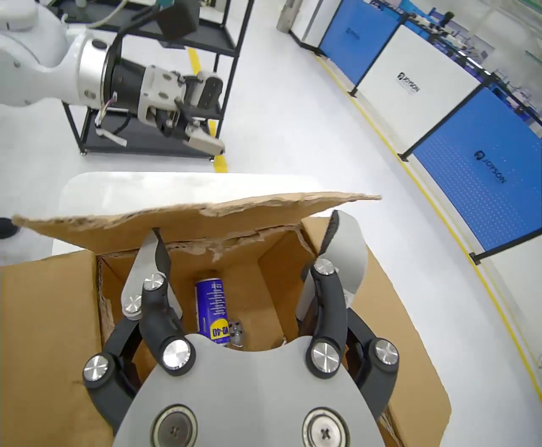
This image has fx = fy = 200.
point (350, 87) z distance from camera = 3.106 metres
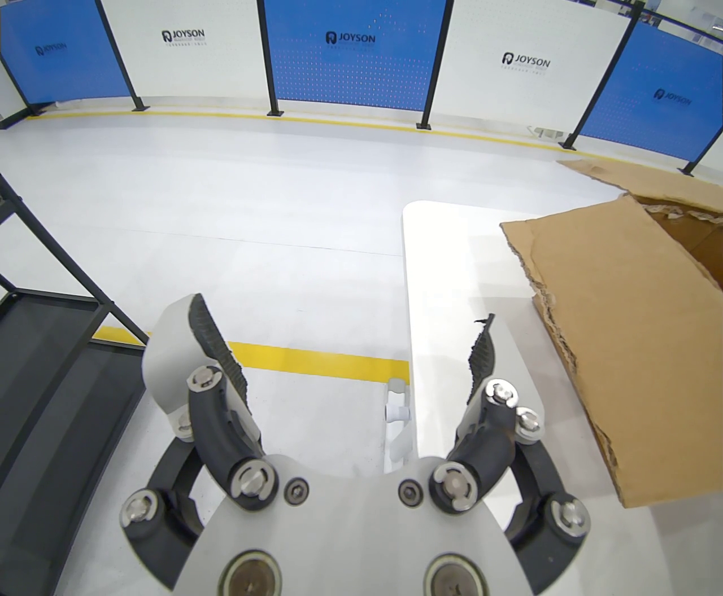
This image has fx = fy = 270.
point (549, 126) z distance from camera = 2.310 metres
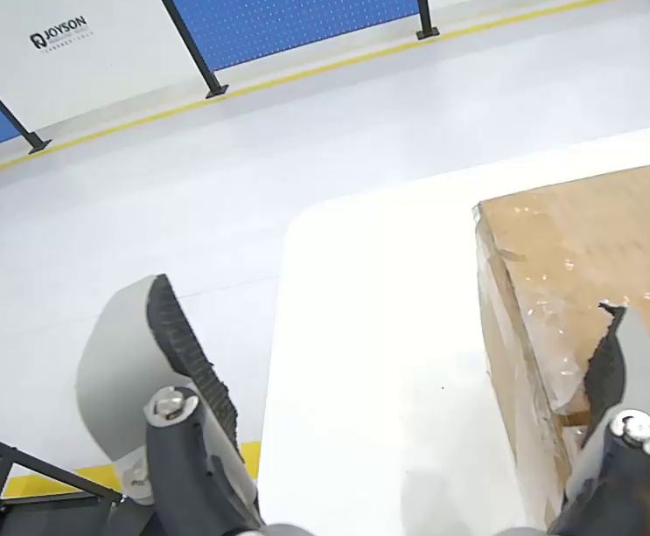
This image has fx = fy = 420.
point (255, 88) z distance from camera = 2.662 metres
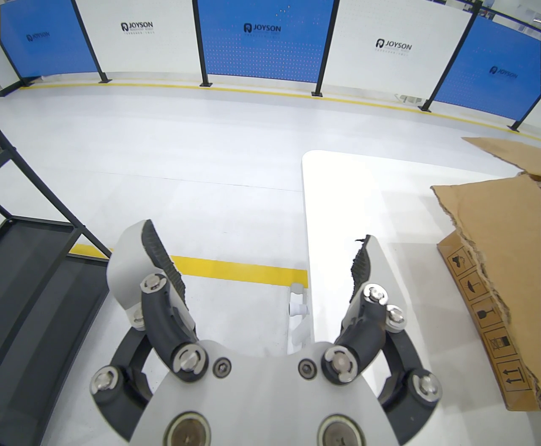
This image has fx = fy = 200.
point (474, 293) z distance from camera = 0.252 metres
